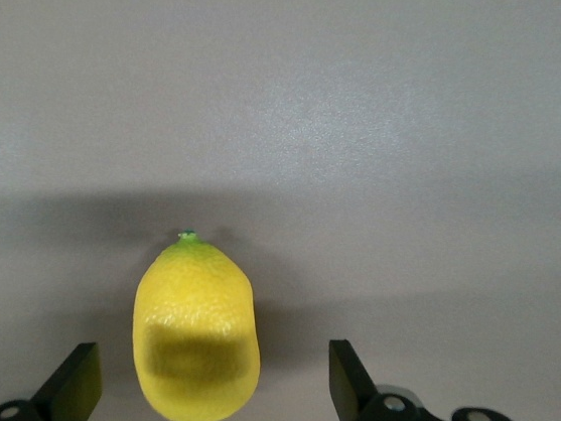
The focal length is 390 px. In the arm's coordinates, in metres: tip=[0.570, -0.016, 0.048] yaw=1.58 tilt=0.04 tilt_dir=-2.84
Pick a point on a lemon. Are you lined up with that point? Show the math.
Lemon: at (194, 329)
Where the gripper would land: (215, 345)
Error right in the image ~ -0.009 m
Error up in the image ~ 0.006 m
Image right, in the arm's axes = (cos(yaw), sin(yaw)) = (cos(1.58), sin(1.58)) = (-0.009, 1.000)
Image up, in the arm's axes = (-sin(yaw), cos(yaw)) = (-1.000, -0.009)
Move = error right * image right + error up * image up = -0.009 * (-0.009, 1.000) + 0.006 * (-1.000, -0.009) = (-0.006, -0.009) m
Target = tip + move = (0.570, -0.016) + (-0.006, -0.009) = (0.564, -0.025) m
Distance to move = sqrt((-0.006)**2 + (-0.009)**2) = 0.011 m
Lined up (within 0.02 m)? 0.011 < 0.02, so yes
